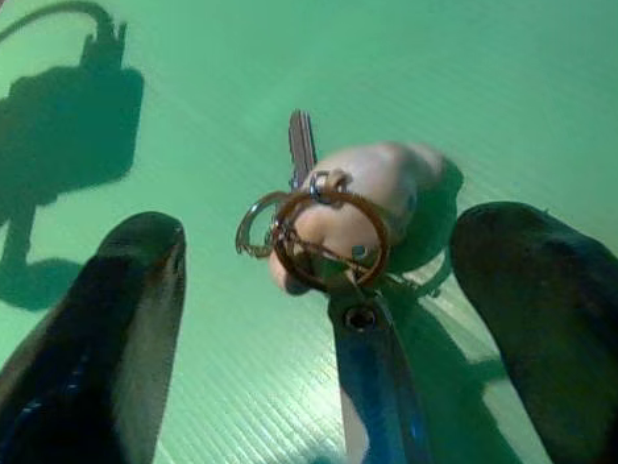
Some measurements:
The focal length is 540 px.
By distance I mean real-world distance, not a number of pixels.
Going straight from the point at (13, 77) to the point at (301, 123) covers 160 millimeters.
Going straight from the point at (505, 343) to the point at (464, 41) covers 103 millimeters.
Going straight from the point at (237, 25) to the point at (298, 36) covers 28 millimeters.
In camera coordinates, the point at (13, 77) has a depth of 245 millimeters.
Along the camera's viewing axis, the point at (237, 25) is 197 millimeters out.
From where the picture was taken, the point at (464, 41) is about 159 millimeters away.
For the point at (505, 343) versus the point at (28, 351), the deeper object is the point at (505, 343).
